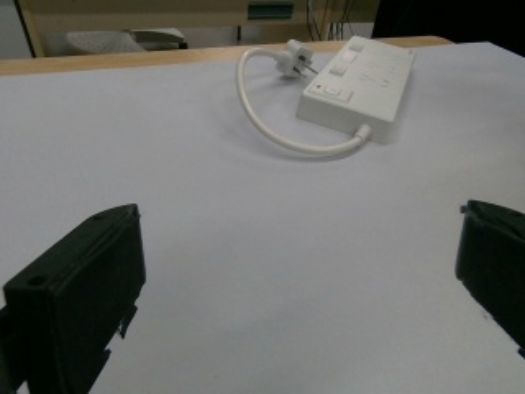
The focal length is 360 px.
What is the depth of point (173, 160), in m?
0.271
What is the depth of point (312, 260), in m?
0.213
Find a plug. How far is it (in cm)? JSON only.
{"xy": [294, 56], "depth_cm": 37.5}
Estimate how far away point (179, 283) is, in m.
0.191
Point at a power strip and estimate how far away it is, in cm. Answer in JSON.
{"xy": [353, 94], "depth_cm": 33.6}
